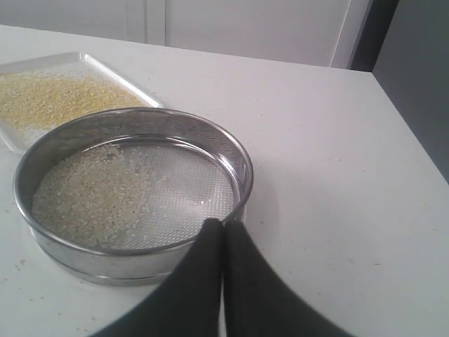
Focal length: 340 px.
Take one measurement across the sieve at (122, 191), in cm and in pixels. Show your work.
True span ~ 20.7 cm
Edges: (44, 251), (213, 123)
Apparent span = sqrt((213 - 44)**2 + (251 - 123)**2) = 212 px
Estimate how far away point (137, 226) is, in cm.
32.6
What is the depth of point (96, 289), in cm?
27.3
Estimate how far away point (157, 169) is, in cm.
39.4
